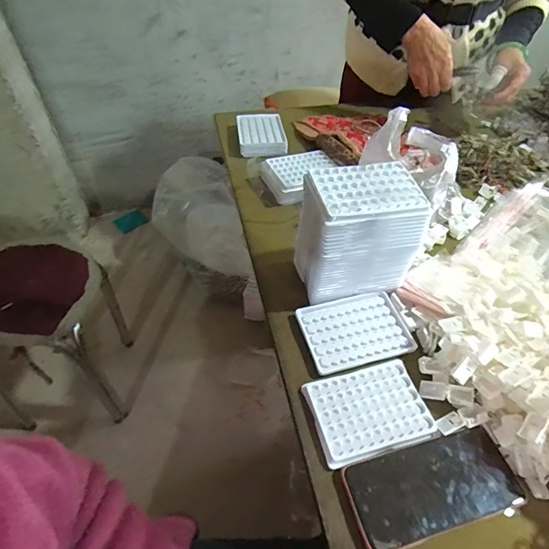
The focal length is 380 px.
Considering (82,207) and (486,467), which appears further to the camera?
(82,207)

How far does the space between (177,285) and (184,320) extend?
0.149m

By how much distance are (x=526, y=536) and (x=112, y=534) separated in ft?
1.201

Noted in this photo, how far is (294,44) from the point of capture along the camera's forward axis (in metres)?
1.382

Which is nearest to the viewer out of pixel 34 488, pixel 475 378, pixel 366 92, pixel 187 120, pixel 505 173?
pixel 34 488

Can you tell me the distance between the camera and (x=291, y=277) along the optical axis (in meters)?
0.545

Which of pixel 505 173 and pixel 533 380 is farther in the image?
pixel 505 173

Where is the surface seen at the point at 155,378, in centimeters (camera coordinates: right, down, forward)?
(-39.4, 34.5, 124.1)

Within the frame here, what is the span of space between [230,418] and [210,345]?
26.7cm

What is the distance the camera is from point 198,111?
1512 mm

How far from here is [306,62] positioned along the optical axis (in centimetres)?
146.0

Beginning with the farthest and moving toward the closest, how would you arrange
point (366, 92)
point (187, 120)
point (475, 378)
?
point (187, 120), point (366, 92), point (475, 378)

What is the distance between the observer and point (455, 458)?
0.380m

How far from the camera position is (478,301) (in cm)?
45.4

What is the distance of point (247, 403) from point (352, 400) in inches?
32.17

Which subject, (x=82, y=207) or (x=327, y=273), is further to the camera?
(x=82, y=207)

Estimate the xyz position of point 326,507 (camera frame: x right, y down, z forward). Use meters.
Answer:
(0.049, 0.219, 0.354)

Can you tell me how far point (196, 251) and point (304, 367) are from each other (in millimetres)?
938

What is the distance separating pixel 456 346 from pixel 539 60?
194.3 centimetres

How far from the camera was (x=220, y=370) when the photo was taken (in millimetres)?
1263

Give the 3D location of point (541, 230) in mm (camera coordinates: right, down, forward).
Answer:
(454, -75, 639)

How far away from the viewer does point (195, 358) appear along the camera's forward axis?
1.294 m

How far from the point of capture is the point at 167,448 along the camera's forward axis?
1.100m
